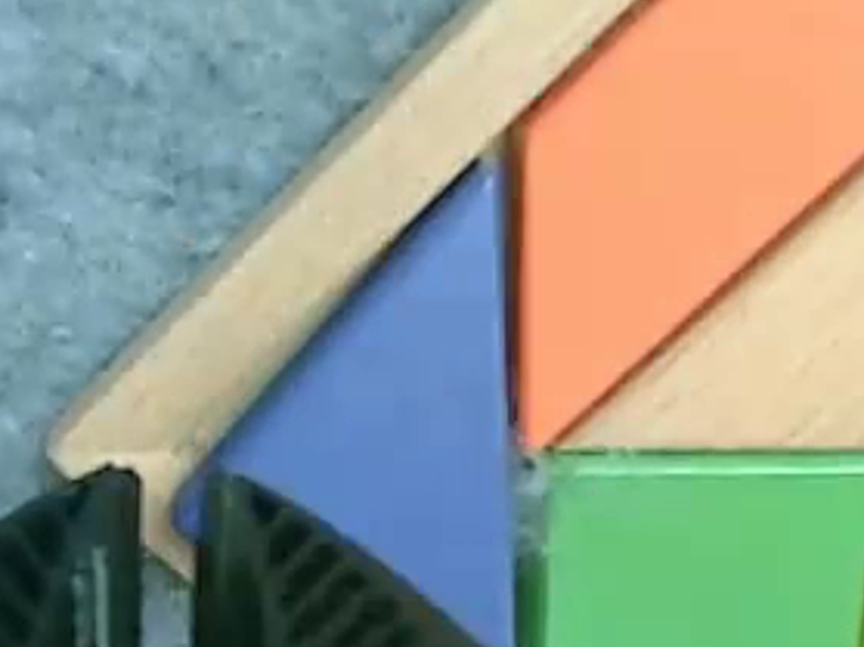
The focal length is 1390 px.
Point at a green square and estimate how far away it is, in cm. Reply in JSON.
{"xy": [707, 595], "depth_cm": 14.6}
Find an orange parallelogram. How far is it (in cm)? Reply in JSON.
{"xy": [723, 97], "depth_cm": 13.4}
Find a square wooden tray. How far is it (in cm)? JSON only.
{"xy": [289, 233], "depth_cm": 13.8}
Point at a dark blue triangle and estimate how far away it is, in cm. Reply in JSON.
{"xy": [397, 416], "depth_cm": 13.6}
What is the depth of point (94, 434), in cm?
14.6
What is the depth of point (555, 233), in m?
0.137
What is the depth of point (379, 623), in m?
0.106
